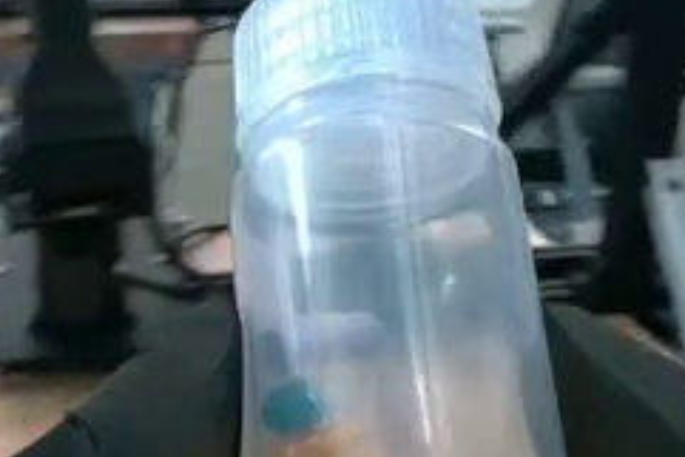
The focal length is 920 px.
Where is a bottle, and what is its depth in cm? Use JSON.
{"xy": [405, 438], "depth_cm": 9.5}
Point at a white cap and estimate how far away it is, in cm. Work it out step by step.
Location: (365, 15)
Opposite edges: (235, 60), (481, 29)
Size in the image = √((481 − 235)² + (60 − 29)²) = 248 px
Actual size ≈ 3.3 cm
Distance from the camera = focal length × actual size ÷ size in the image = 920 × 3.3 ÷ 248 = 12.2 cm
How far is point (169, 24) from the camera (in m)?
1.57
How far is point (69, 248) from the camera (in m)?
0.53
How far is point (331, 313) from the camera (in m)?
0.10
